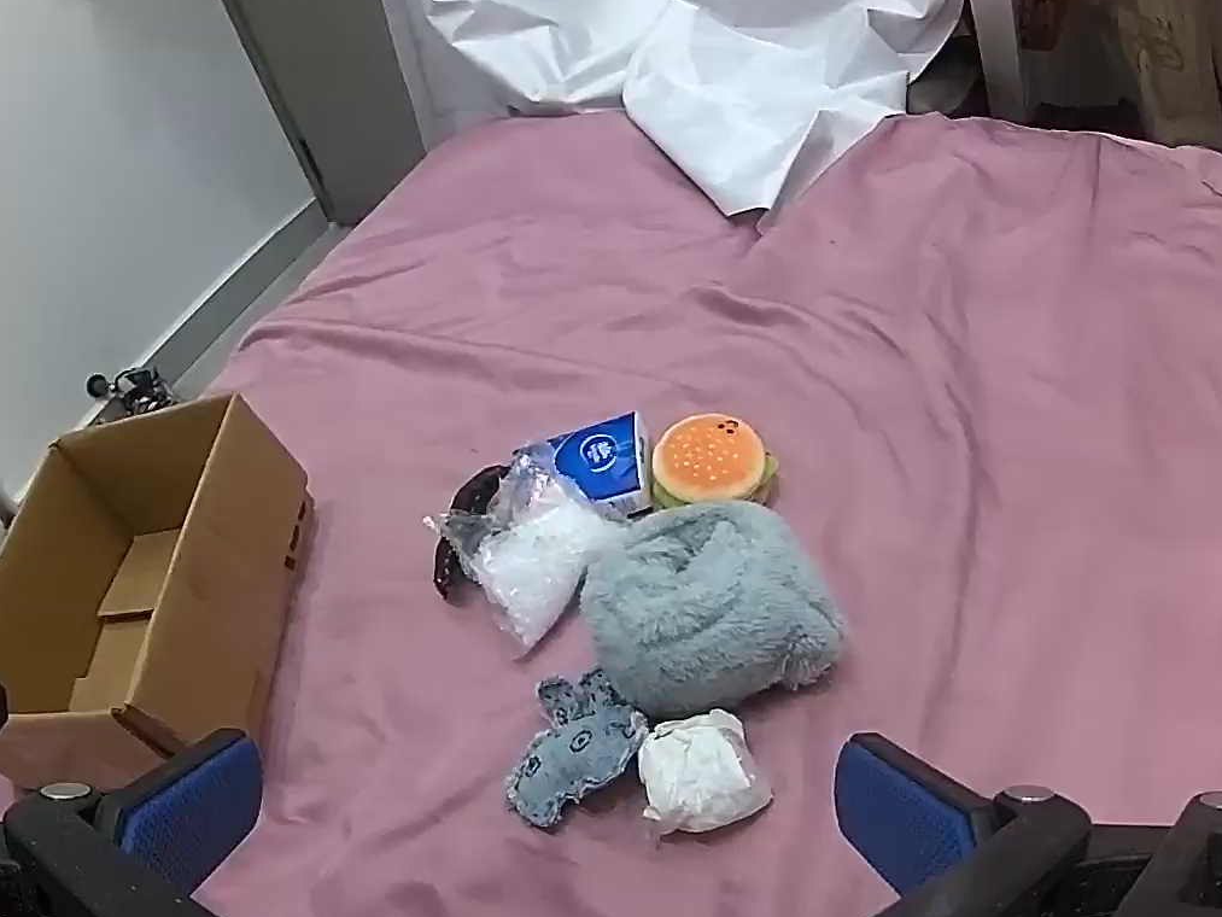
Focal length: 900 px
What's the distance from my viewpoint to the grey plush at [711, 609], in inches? about 12.7in
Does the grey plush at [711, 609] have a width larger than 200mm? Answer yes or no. no
